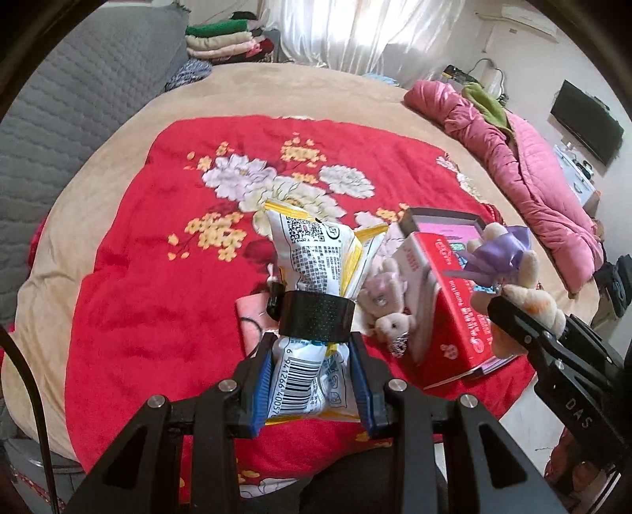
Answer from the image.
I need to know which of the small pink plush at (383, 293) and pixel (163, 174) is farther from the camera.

pixel (163, 174)

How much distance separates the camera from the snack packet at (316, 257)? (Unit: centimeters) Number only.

9.9

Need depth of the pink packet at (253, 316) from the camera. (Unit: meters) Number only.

0.263

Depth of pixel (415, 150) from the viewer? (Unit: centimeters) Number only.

58.8

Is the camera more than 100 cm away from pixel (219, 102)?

No

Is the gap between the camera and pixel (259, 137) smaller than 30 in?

Yes

